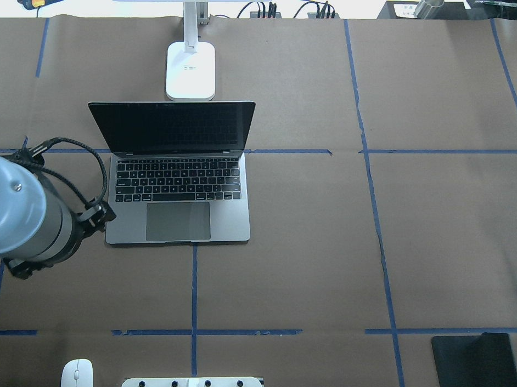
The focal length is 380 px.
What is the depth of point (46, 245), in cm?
37.3
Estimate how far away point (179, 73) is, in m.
0.948
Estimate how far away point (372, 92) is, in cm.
95.9
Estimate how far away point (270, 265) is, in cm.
80.5
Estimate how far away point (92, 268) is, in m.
0.799
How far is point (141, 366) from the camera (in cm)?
73.4
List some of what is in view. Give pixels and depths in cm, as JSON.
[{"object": "white computer mouse", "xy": [77, 374], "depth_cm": 70.7}, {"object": "black cables and plugs", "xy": [324, 11], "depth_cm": 113.6}, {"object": "yellow black tool", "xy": [31, 5], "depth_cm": 118.9}, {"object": "white desk lamp", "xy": [190, 63], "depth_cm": 96.0}, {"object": "silver metal cylinder", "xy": [424, 7], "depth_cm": 107.6}]
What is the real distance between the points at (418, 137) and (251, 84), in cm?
42.1
